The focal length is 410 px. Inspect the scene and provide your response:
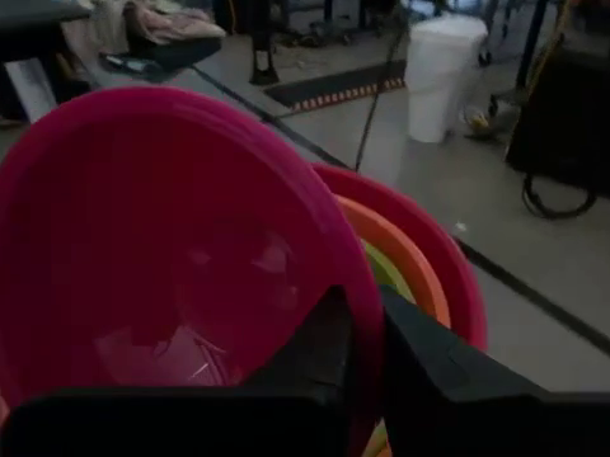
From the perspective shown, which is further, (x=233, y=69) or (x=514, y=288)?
(x=233, y=69)

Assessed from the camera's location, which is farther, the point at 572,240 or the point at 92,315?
the point at 572,240

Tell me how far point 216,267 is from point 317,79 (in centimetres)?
300.4

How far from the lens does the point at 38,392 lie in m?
0.131

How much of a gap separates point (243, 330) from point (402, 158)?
6.540 ft

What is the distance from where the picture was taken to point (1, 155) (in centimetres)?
213.9

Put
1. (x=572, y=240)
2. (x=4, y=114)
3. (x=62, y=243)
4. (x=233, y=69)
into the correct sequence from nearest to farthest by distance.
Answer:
(x=62, y=243) < (x=572, y=240) < (x=4, y=114) < (x=233, y=69)

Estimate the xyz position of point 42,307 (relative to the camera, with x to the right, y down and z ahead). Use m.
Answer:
(-0.086, 0.026, 0.136)

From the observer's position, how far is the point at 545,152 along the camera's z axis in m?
1.743

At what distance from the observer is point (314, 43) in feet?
11.614

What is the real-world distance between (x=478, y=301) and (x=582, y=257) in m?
1.508

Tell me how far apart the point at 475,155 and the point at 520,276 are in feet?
2.795

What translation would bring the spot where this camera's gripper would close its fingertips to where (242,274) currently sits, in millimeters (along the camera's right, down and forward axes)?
(-35, -3, 32)

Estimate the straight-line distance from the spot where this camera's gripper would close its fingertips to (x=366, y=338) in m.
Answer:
0.020

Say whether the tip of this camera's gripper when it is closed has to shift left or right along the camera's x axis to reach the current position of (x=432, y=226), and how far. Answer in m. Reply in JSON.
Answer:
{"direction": "right", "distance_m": 0.060}

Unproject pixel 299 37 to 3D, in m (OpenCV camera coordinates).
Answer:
(-0.044, -1.603, 3.472)

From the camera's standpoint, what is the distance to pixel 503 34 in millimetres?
3065

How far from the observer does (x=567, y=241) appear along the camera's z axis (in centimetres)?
148.4

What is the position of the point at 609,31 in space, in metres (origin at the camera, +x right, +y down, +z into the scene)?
(1.479, -0.960, 1.954)

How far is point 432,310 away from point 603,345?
4.074 feet

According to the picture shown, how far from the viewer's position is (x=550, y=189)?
171.8 centimetres

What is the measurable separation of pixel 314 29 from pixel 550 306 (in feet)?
9.891

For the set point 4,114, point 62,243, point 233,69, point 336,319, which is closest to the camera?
point 336,319

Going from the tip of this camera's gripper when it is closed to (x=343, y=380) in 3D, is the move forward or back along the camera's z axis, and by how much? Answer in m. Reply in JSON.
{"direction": "back", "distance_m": 0.047}

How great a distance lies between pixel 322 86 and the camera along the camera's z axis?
2.829 metres

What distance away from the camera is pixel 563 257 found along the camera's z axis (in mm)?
1419

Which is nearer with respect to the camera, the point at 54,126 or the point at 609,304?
the point at 54,126
